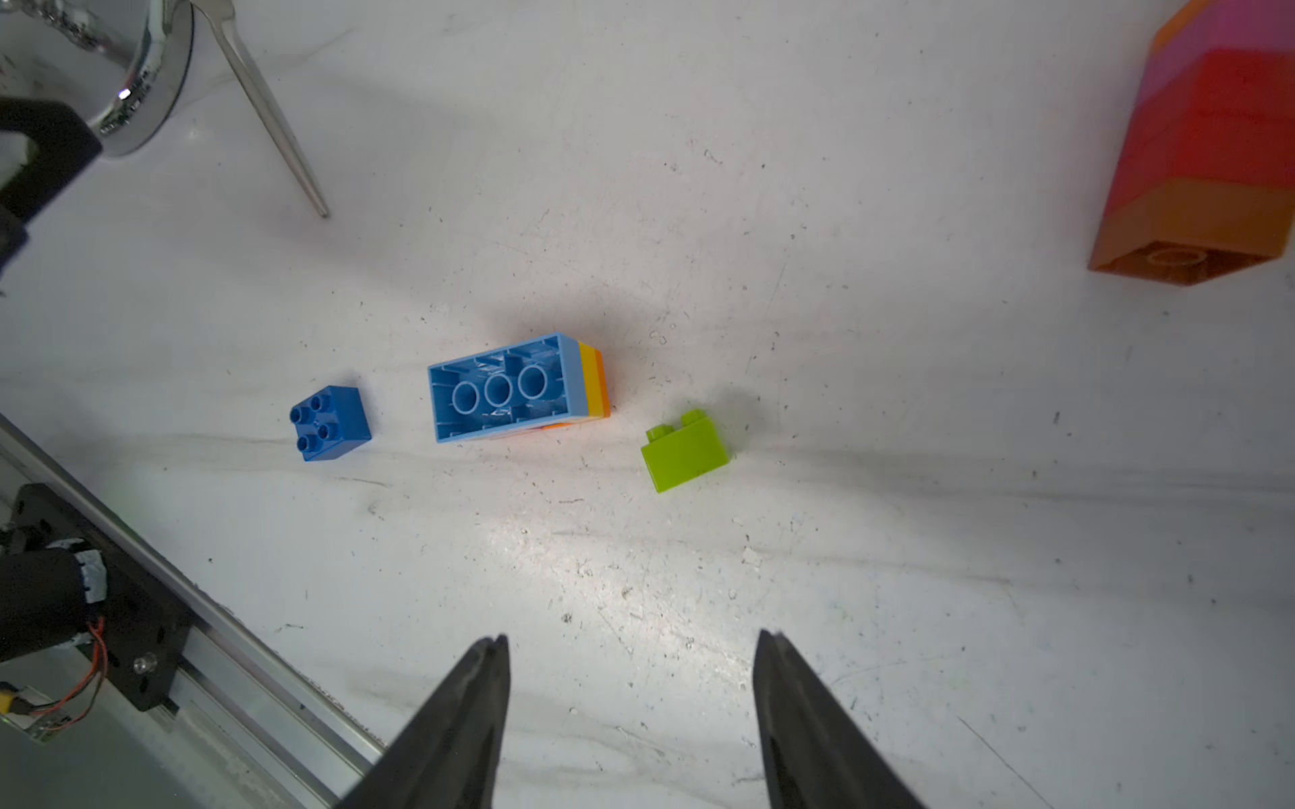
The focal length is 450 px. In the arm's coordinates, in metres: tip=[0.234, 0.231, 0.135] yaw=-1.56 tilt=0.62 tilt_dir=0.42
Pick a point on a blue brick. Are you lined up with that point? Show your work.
Blue brick: pixel (330, 423)
Where the gripper would land if it went straight down: (704, 549)
Offset right in the picture ≈ -0.203 m
Offset up in the picture ≈ 0.054 m
Picture right, in the arm's axes = (cos(yaw), sin(yaw)) = (cos(-1.56), sin(-1.56)) = (0.011, -1.000)
Picture up, in the arm's axes = (-sin(yaw), cos(yaw)) = (1.000, 0.011)
Move = offset right * picture right + offset up * picture up = -0.203 * (0.011, -1.000) + 0.054 * (1.000, 0.011) = (0.052, 0.204) m
Target = tip + move = (0.234, 0.231) + (0.052, 0.204) = (0.286, 0.435) m
Length of the move = sqrt(0.052^2 + 0.204^2) = 0.211 m
Lined up (within 0.02 m)? 0.211 >= 0.02, so no
